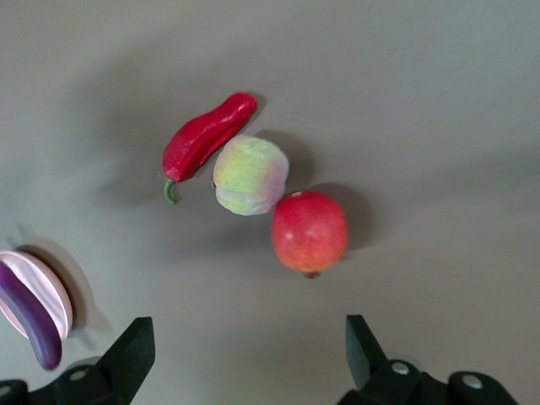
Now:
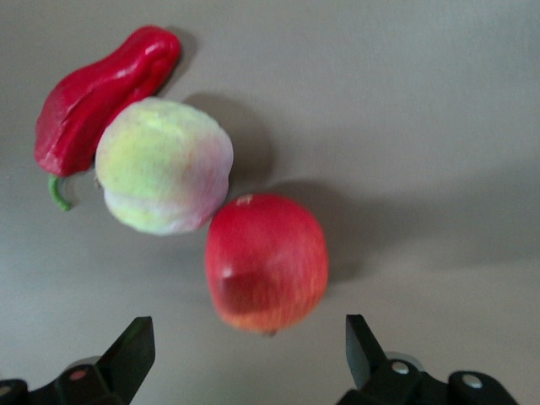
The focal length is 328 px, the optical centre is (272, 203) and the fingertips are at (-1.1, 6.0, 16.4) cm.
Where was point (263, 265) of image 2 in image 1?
[308, 230]
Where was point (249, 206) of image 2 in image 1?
[300, 197]
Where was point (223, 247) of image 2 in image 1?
[285, 221]
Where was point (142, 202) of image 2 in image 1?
[240, 195]
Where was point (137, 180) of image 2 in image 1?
[238, 182]
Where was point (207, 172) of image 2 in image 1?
[276, 178]
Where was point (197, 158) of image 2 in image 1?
[271, 170]
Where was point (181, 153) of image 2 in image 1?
[263, 168]
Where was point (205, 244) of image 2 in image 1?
[272, 219]
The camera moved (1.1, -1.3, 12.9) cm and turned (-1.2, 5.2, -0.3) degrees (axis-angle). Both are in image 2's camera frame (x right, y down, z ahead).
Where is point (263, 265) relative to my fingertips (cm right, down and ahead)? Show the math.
In image 1: (308, 230)
Lens distortion: small
With the camera's turn undone = (308, 230) rotated by (1.2, -5.2, 0.3) degrees = (278, 223)
Parallax in y = 223 - 265 = -42 px
Pixels from centre = 223 - 203 = 20 px
Depth = (focal length * move down - pixels from centre * move ahead) / parallax = (328 * (-1.3) - 20 * 12.9) / (-42) = (-426.4 - 258) / (-42) = -684.4 / (-42) = 16.3 cm
Right of the camera = (x - centre x) * depth / focal length = (263 - 272) * 16.3 / 328 = -0.4 cm
Down from the camera = (y - centre y) * depth / focal length = (265 - 203) * 16.3 / 328 = 3.1 cm
Offset = (right, down, depth) - fingertips = (-0.4, 3.1, 16.3) - (-1.1, 6.0, 16.4) = (0.7, -2.9, -0.1) cm
Between the fingers? no
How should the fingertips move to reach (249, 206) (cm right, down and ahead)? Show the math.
In image 1: (300, 197)
Lens distortion: small
With the camera's turn undone = (300, 197) rotated by (1.2, -5.2, 0.3) degrees = (270, 190)
Parallax in x = 270 - 249 = 21 px
Pixels from centre = 270 - 272 = -2 px
Depth = (focal length * move right - pixels from centre * move ahead) / parallax = (328 * 1.1 - (-2) * 12.9) / 21 = (360.8 - (-25.8)) / 21 = 386.6 / 21 = 18.4 cm
Right of the camera = (x - centre x) * depth / focal length = (249 - 272) * 18.4 / 328 = -1.3 cm
Down from the camera = (y - centre y) * depth / focal length = (206 - 203) * 18.4 / 328 = 0.2 cm
Offset = (right, down, depth) - fingertips = (-1.3, 0.2, 18.4) - (-1.1, 6.0, 16.4) = (-0.2, -5.8, 2.0) cm
Between the fingers? no
